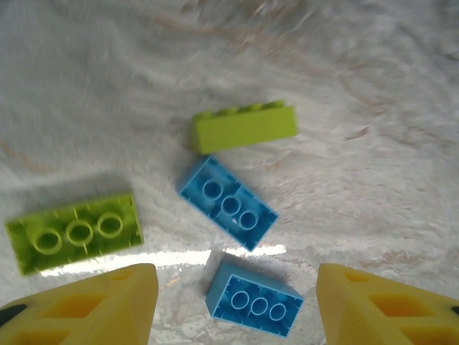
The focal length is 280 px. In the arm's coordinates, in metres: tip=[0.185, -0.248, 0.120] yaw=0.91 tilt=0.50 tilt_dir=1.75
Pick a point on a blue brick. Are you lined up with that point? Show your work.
Blue brick: at (254, 300)
Going straight down, the gripper lands at: (183, 212)
Offset right in the image: about 0.044 m
Offset up in the image: about -0.060 m
Image right, in the arm's axes = (cos(yaw), sin(yaw)) = (cos(0.91), sin(0.91)) = (0.614, 0.790)
Image up, in the arm's axes = (-sin(yaw), cos(yaw)) = (-0.790, 0.614)
Move = offset right * image right + offset up * image up = 0.044 * (0.614, 0.790) + (-0.060) * (-0.790, 0.614) = (0.074, -0.002) m
New position = tip + move = (0.185, -0.248) + (0.074, -0.002) = (0.259, -0.250) m
Length of the move = sqrt(0.074^2 + (-0.002)^2) = 0.074 m
Lined up (within 0.02 m)? 0.074 >= 0.02, so no
